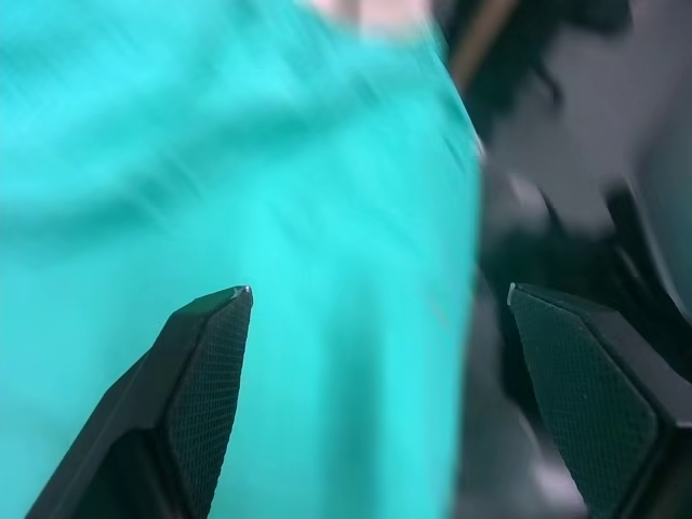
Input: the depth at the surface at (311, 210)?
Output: Approximately 183 mm.
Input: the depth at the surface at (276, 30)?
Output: Approximately 207 mm.
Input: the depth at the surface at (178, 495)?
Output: Approximately 65 mm.
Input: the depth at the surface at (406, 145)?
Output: Approximately 203 mm.
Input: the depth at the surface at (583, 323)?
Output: Approximately 76 mm.
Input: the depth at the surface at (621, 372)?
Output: Approximately 65 mm.
